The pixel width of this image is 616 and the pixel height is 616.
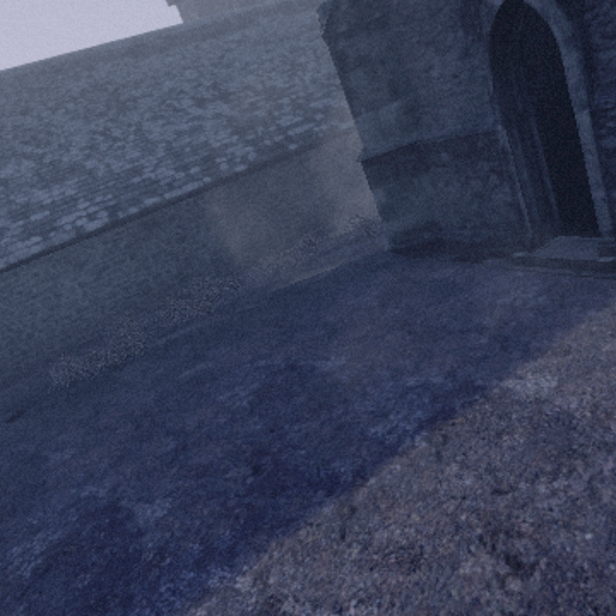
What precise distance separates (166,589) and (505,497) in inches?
129

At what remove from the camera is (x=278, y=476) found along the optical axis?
6.44m

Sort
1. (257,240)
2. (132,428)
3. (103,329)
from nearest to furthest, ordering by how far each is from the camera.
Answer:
(132,428) < (103,329) < (257,240)

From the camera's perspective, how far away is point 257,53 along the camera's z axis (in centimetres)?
2166

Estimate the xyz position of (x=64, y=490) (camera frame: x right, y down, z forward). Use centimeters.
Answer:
(-347, 258, 815)

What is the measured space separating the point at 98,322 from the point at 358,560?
13.6 meters

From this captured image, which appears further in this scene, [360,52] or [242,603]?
[360,52]

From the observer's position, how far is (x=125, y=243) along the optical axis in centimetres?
1655

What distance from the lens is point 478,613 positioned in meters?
3.97

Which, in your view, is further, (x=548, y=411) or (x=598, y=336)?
(x=598, y=336)

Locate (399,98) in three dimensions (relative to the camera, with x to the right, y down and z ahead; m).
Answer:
(1.84, -4.21, 10.66)

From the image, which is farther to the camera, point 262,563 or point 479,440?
point 479,440

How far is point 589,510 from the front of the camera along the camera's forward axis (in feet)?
14.3

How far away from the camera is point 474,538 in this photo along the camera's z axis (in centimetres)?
457

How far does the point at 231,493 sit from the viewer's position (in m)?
6.48

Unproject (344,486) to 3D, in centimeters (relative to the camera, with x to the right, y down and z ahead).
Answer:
(39, 184, 581)

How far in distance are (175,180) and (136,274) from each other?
3.20 m

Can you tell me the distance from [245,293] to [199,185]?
449cm

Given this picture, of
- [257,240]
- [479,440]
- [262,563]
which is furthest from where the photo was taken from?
[257,240]

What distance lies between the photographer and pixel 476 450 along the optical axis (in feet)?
18.1

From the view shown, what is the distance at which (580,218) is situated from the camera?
8.91 meters

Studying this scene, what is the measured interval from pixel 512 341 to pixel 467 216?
13.0 feet

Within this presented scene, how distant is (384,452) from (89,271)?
41.8ft
